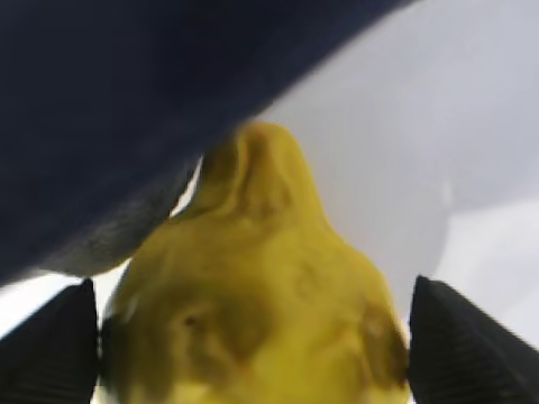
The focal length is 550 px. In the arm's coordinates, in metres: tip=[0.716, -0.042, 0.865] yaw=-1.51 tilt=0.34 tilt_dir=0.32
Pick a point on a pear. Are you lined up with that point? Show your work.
Pear: pixel (255, 382)
Spot straight below the gripper: (252, 319)
Offset right in the image: about 0.002 m
Offset up in the image: about -0.007 m
Image right, in the arm's axes = (cos(yaw), sin(yaw)) = (cos(-1.51), sin(-1.51)) = (0.061, -0.998)
Image up, in the arm's axes = (-sin(yaw), cos(yaw)) = (0.998, 0.061)
Move = offset right * image right + offset up * image up = 0.002 * (0.061, -0.998) + (-0.007) * (0.998, 0.061) = (-0.007, -0.002) m
New position = tip + move = (0.716, -0.042) + (-0.007, -0.002) = (0.709, -0.044) m
Length of the move = sqrt((-0.007)^2 + (-0.002)^2) = 0.007 m
Lined up (within 0.02 m)? 0.007 < 0.02, so yes
